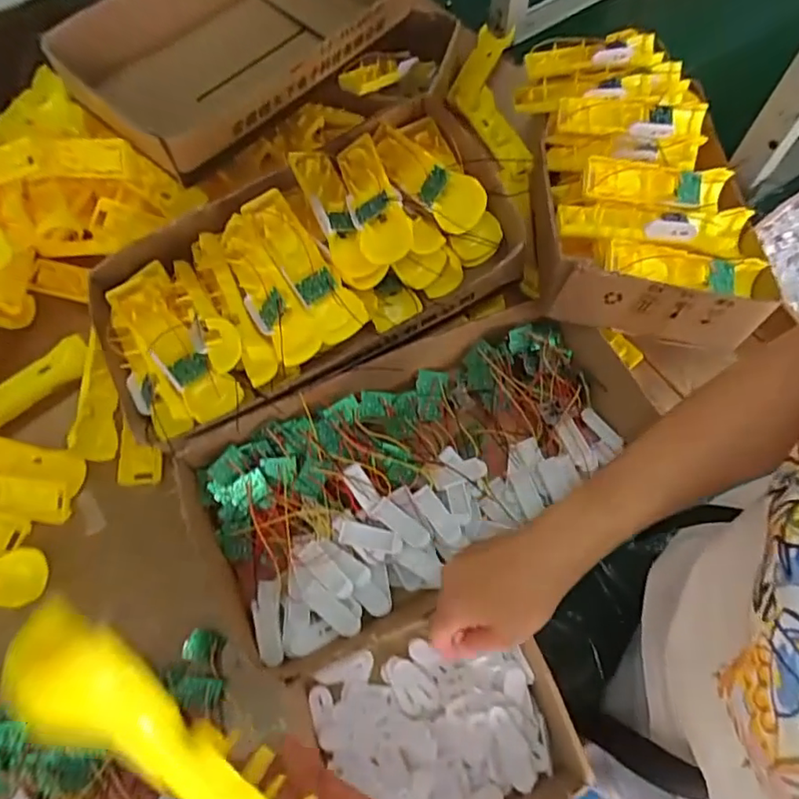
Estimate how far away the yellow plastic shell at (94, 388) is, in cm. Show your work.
Edge pixels: (95, 331), (69, 451)
Real span ~ 13.1 cm
Apparent span = sqrt((95 - 69)**2 + (451 - 331)**2) = 123 px
Focal length ~ 560 px
Depth = focal length * real span / apparent span = 560 * 13.1 / 123 = 59.6 cm
